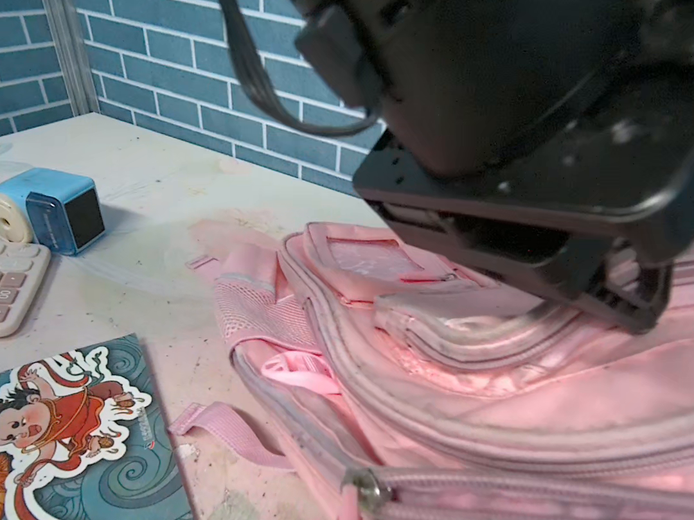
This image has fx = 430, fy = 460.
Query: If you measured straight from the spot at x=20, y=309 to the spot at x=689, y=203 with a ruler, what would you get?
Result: ~43.1cm.
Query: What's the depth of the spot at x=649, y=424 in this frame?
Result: ~9.7cm.
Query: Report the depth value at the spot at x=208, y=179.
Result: ~61.3cm.
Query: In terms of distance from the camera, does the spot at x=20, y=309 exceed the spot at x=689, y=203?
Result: Yes.
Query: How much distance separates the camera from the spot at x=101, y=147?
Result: ~66.4cm.
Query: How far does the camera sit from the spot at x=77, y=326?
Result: ~35.8cm.
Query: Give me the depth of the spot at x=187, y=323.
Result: ~37.5cm.
